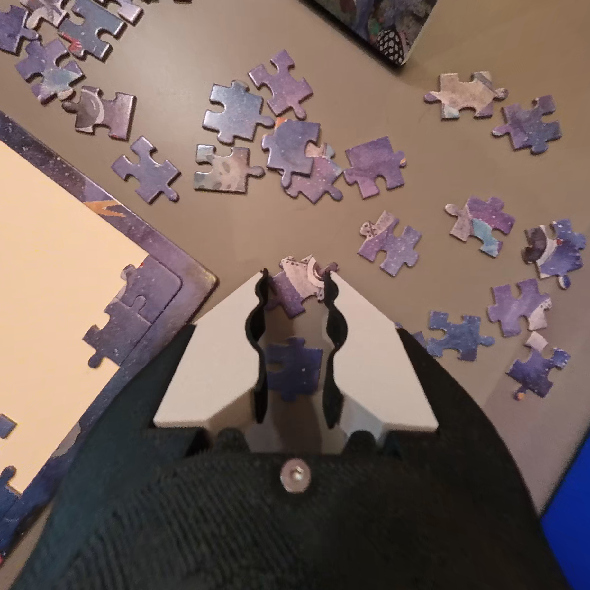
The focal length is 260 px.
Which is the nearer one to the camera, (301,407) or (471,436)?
(471,436)

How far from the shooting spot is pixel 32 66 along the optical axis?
158mm

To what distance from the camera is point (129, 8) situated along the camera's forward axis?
0.158 metres

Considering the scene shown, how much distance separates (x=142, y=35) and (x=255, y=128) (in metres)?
0.088

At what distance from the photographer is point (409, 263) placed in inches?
6.15

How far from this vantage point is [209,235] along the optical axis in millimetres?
158

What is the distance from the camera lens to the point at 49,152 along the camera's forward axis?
15.7 centimetres

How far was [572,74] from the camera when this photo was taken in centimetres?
16.0

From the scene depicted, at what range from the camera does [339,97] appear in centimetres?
15.9

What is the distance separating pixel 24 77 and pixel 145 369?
0.208m

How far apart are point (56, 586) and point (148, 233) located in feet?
0.500

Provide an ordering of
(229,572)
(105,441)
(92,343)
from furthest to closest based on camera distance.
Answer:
(92,343) → (105,441) → (229,572)

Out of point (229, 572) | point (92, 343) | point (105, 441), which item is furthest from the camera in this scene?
point (92, 343)

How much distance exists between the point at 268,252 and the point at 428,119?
12.8 cm

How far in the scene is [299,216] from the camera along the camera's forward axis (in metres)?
0.158

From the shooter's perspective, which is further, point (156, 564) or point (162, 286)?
point (162, 286)

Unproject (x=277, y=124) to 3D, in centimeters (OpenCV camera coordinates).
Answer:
(-1.0, -10.3, 15.8)

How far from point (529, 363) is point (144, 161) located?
0.862 ft

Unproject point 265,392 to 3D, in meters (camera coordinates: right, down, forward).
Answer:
(-0.009, 0.029, 0.077)

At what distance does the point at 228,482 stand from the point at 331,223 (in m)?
0.140

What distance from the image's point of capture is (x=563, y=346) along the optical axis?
157 millimetres

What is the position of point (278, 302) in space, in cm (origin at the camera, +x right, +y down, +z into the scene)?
(-1.0, 0.4, 15.7)

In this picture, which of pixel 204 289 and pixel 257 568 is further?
pixel 204 289
